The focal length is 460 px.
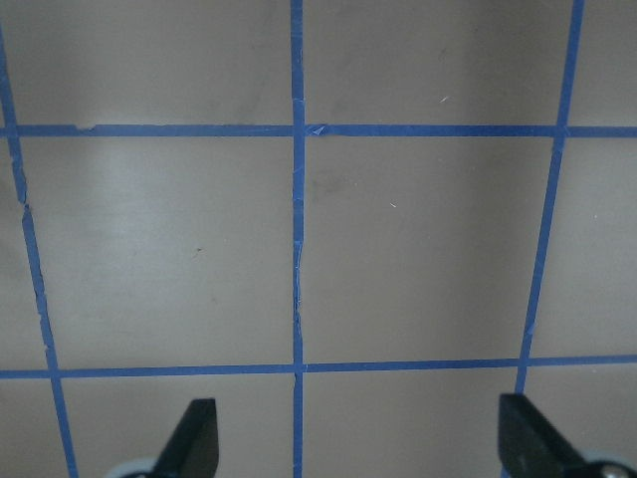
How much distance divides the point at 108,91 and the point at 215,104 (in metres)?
0.088

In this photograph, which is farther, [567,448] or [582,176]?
[582,176]

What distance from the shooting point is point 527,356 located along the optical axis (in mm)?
483

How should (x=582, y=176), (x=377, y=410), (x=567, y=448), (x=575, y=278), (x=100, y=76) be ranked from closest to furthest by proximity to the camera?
(x=567, y=448)
(x=100, y=76)
(x=582, y=176)
(x=575, y=278)
(x=377, y=410)

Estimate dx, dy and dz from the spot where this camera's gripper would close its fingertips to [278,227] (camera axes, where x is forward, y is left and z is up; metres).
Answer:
(0.266, 0.051, 0.070)

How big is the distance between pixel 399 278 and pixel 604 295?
0.213 m

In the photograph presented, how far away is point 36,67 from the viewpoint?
14.75 inches

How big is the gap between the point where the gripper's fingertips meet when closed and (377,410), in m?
0.357

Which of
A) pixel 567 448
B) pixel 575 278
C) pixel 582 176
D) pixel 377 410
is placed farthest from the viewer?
pixel 377 410

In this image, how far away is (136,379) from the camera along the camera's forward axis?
465 mm

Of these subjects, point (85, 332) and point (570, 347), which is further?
point (570, 347)

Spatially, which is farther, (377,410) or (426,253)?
(377,410)

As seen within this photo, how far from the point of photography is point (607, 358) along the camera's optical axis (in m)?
0.489

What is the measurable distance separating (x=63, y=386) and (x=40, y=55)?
1.024 ft

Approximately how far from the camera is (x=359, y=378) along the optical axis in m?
0.479

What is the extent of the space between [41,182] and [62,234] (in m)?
0.048

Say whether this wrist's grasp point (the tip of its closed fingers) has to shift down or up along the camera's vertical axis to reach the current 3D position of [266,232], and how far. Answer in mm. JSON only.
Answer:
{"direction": "up", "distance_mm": 65}

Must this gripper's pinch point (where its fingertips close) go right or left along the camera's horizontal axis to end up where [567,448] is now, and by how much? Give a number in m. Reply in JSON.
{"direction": "right", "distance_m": 0.048}

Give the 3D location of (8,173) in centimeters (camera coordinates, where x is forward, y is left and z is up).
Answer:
(39.8, 27.0, 5.8)

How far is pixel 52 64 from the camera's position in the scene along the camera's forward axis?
375 mm

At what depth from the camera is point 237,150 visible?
0.404 metres

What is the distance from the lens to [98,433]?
0.481 m

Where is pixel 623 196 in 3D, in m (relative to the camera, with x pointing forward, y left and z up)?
(0.437, -0.288, 0.042)

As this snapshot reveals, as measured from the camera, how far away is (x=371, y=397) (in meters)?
0.487

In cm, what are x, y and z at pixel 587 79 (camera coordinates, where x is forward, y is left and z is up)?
(40.2, -23.4, 14.1)

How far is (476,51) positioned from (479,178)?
110mm

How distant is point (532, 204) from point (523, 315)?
4.52 inches
